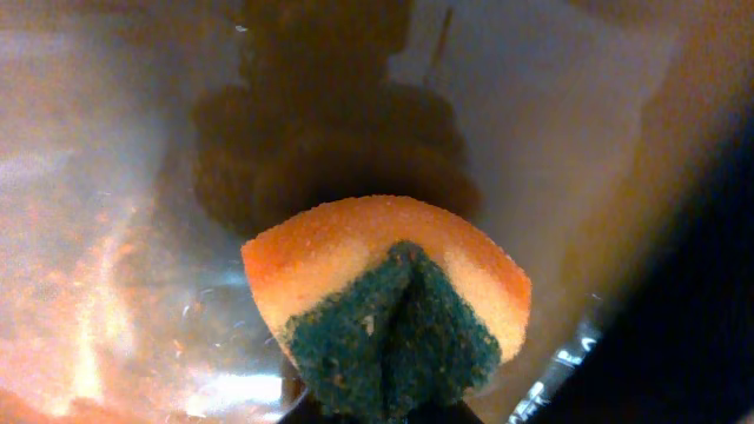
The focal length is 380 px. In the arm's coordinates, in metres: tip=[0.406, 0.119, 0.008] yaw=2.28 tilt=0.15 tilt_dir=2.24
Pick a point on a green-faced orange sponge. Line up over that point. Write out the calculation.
Green-faced orange sponge: at (391, 292)
Spot straight below the gripper: (370, 317)
Error right in the picture ≈ 0.000 m
Error up in the picture ≈ 0.031 m
Picture right, in the arm's axes = (cos(yaw), sin(yaw)) = (cos(2.28), sin(2.28)) = (-0.651, 0.759)
Picture up, in the arm's axes = (-sin(yaw), cos(yaw)) = (-0.759, -0.651)
Move = error right × picture right + error up × picture up = 0.000 × (-0.651, 0.759) + 0.031 × (-0.759, -0.651) = (-0.024, -0.020) m
New position = tip + move = (0.406, 0.119) + (-0.024, -0.020) = (0.382, 0.099) m
Distance to move = √((-0.024)² + (-0.020)²) = 0.031 m
Lined up before moving (within 0.02 m)? 0.031 ≥ 0.02, so no
